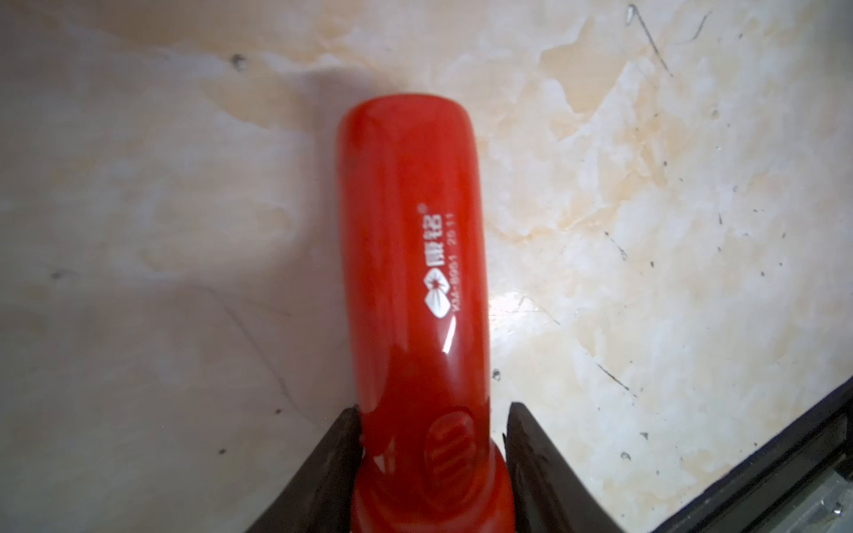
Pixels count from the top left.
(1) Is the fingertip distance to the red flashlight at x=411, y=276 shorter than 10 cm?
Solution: Yes.
